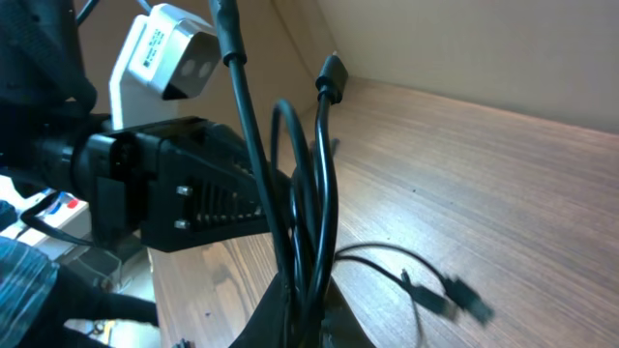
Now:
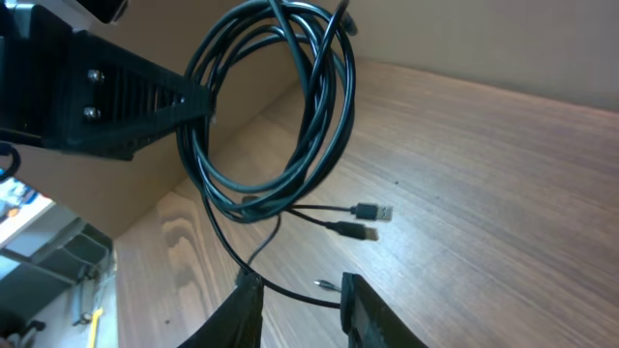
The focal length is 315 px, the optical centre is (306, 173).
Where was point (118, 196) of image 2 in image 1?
hidden
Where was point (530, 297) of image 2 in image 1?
[532, 282]
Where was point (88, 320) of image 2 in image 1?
[100, 330]
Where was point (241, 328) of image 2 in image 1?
on the gripper
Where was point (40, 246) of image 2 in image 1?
[58, 255]
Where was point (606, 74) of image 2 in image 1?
[592, 100]
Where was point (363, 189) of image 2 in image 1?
[384, 196]
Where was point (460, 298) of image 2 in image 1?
[474, 285]
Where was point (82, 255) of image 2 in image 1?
[96, 267]
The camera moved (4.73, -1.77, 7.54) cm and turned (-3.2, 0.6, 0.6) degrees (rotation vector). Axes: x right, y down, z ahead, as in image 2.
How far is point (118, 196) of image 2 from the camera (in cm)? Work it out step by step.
In image 1: hidden, so can't triangulate
Depth by eye ≈ 79.4 cm
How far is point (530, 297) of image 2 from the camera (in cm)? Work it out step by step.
In image 1: (532, 282)
Lens distortion: small
Without the rotation = (532, 282) rotated by (3.2, -0.6, -0.6) degrees = (524, 260)
Shift in y = 260 - 297 = -37 px
Pixels from centre = 260 - 173 = 87 px
Depth = (focal length · move down - pixels from centre · move ahead) / shift = (315 · (-1.77) - 87 · 7.54) / (-37) = (-557.55 - 655.98) / (-37) = -1213.53 / (-37) = 32.8 cm
